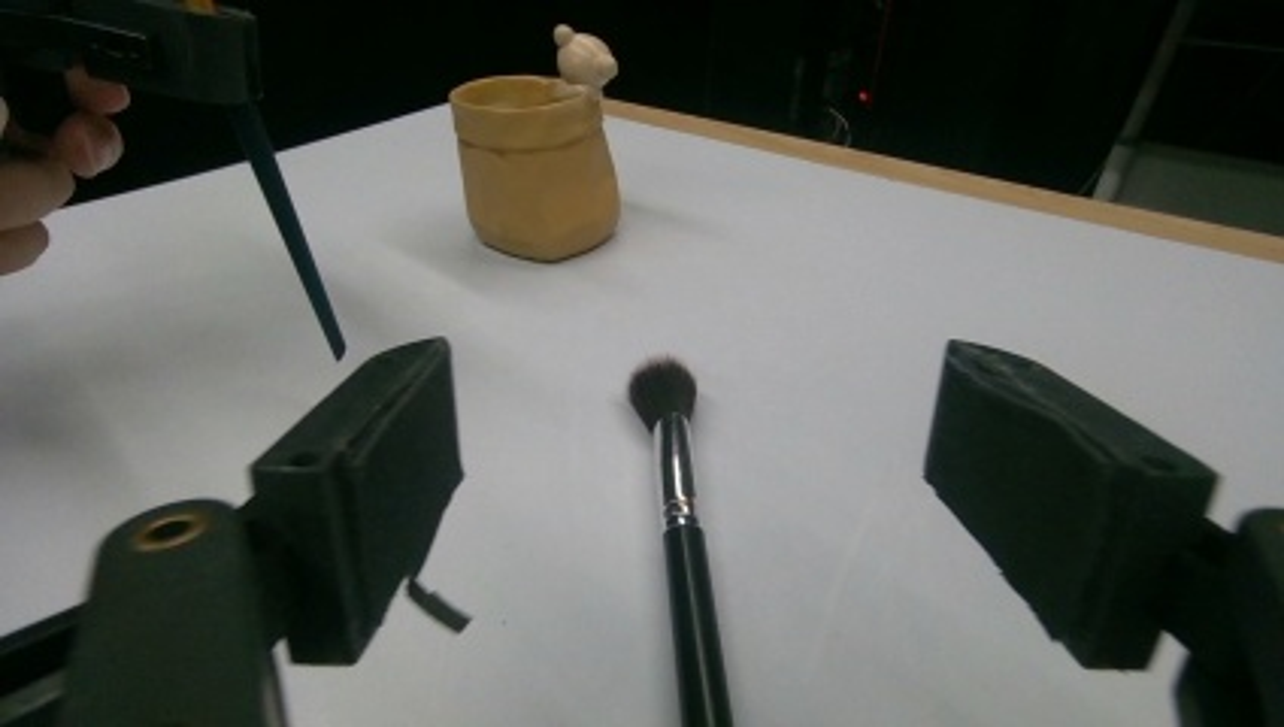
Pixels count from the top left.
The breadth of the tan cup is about 7.4 centimeters.
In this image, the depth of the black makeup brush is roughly 23.0 centimeters.
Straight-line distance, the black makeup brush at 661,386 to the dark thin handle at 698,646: 9.4 centimeters.
